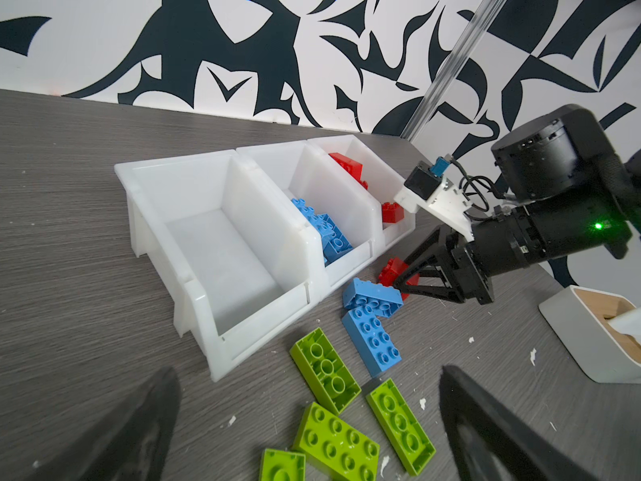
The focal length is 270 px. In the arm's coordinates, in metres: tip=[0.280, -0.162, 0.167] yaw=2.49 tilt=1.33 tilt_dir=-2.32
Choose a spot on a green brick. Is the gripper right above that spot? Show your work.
Green brick: pixel (329, 379)
Spot straight below the gripper: (228, 473)
Gap right in the image ≈ 0.075 m
Gap up in the image ≈ 0.061 m
Image right, in the arm's axes = (cos(yaw), sin(yaw)) = (cos(2.49), sin(2.49)) = (-0.795, 0.606)
Image up, in the arm's axes = (-sin(yaw), cos(yaw)) = (-0.606, -0.795)
Move = gap right · image right + gap up · image up = 0.075 · (-0.795, 0.606) + 0.061 · (-0.606, -0.795) = (-0.097, -0.003) m
New position = tip + move = (0.280, -0.162) + (-0.097, -0.003) = (0.183, -0.165) m
Distance to move = √((-0.097)² + (-0.003)²) = 0.097 m
Lined up (within 0.02 m)? 0.097 ≥ 0.02, so no
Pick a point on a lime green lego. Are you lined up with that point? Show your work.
Lime green lego: pixel (407, 436)
Spot straight below the gripper: (228, 473)
Gap right in the image ≈ 0.151 m
Gap up in the image ≈ 0.028 m
Image right, in the arm's axes = (cos(yaw), sin(yaw)) = (cos(2.49), sin(2.49)) = (-0.795, 0.606)
Image up, in the arm's axes = (-sin(yaw), cos(yaw)) = (-0.606, -0.795)
Move = gap right · image right + gap up · image up = 0.151 · (-0.795, 0.606) + 0.028 · (-0.606, -0.795) = (-0.137, 0.069) m
New position = tip + move = (0.280, -0.162) + (-0.137, 0.069) = (0.143, -0.093) m
Distance to move = √((-0.137)² + 0.069²) = 0.153 m
Lined up (within 0.02 m)? 0.153 ≥ 0.02, so no
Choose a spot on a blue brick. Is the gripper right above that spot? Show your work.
Blue brick: pixel (380, 356)
Spot straight below the gripper: (228, 473)
Gap right in the image ≈ 0.133 m
Gap up in the image ≈ 0.088 m
Image right, in the arm's axes = (cos(yaw), sin(yaw)) = (cos(2.49), sin(2.49)) = (-0.795, 0.606)
Image up, in the arm's axes = (-sin(yaw), cos(yaw)) = (-0.606, -0.795)
Move = gap right · image right + gap up · image up = 0.133 · (-0.795, 0.606) + 0.088 · (-0.606, -0.795) = (-0.159, 0.011) m
New position = tip + move = (0.280, -0.162) + (-0.159, 0.011) = (0.121, -0.151) m
Distance to move = √((-0.159)² + 0.011²) = 0.159 m
Lined up (within 0.02 m)? 0.159 ≥ 0.02, so no
